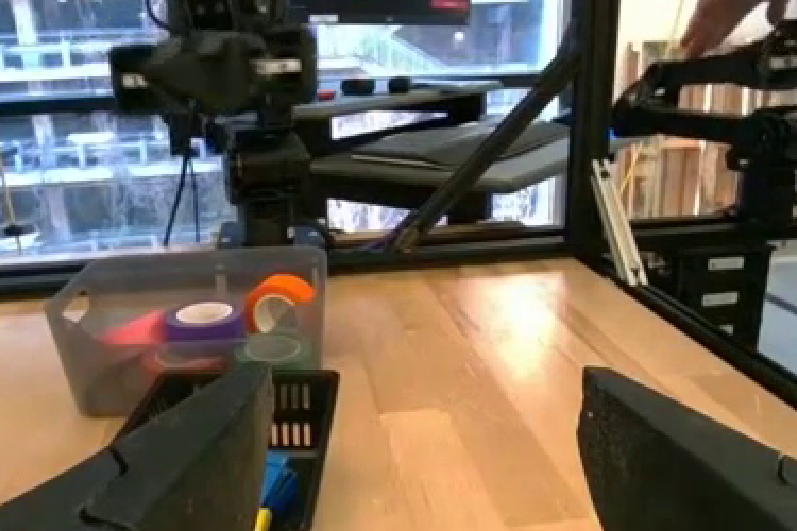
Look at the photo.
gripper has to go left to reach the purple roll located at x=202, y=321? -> yes
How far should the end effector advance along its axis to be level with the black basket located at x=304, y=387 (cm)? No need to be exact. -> 28 cm
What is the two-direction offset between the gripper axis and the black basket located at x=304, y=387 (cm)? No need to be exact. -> left 4 cm, down 16 cm
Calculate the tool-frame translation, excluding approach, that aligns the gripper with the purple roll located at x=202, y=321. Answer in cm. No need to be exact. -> left 13 cm, down 15 cm
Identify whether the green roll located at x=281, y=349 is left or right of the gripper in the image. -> left
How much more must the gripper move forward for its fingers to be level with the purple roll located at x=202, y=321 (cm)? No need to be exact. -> 37 cm
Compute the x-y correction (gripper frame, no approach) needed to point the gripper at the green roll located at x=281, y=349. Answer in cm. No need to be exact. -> left 7 cm, down 18 cm
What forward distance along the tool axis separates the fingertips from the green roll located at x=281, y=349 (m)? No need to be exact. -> 0.37 m
